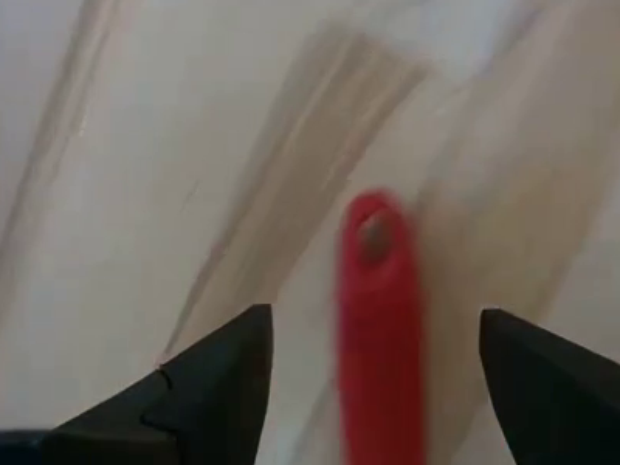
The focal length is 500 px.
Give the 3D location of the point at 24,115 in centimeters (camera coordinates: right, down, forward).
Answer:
(-7.6, -3.1, 13.7)

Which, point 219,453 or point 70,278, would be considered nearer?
point 219,453

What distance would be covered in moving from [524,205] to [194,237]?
8.6 cm

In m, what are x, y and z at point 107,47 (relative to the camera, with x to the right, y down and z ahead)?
(-0.052, -0.048, 0.132)

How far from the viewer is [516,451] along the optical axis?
0.088 m

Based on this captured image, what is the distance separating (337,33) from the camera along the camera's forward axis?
0.125m

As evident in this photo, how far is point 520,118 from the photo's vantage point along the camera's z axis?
122 millimetres

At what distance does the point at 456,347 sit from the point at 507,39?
79 mm

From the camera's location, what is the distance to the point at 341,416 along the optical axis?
135 mm

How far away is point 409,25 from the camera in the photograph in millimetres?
123

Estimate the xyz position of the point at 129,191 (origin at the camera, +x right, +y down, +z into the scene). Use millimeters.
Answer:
(-48, -11, 136)

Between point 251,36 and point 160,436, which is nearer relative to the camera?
point 160,436

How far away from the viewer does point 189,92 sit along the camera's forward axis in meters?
0.131

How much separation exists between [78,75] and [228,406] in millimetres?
101

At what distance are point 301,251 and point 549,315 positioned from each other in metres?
0.066

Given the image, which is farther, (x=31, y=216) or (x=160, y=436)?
(x=31, y=216)

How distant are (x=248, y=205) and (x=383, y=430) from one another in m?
0.068

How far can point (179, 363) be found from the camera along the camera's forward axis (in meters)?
0.078

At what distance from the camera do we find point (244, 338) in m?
0.088

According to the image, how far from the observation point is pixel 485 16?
12.0 centimetres

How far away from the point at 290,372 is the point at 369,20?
0.306 ft
